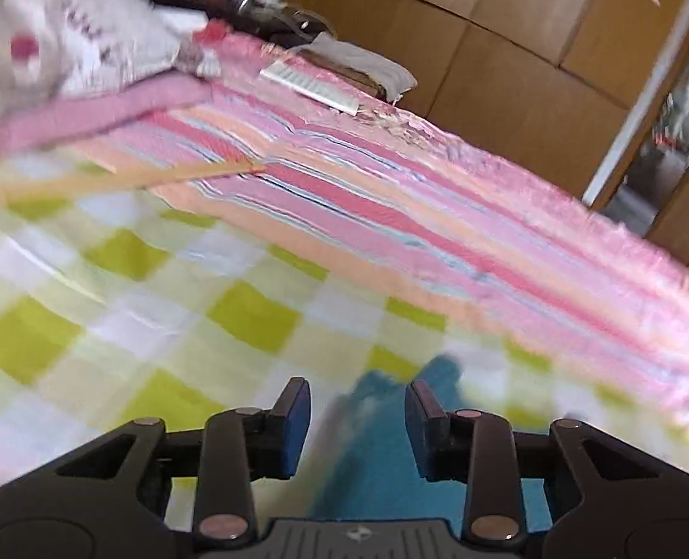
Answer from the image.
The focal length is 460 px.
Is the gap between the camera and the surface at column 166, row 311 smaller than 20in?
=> Yes.
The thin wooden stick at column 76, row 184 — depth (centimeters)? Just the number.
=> 37.4
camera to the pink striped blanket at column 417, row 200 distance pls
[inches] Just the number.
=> 24.3
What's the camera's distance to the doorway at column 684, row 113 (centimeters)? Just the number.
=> 314.0
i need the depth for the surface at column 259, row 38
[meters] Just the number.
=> 1.101
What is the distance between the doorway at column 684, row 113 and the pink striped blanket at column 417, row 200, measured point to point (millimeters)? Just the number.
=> 4127
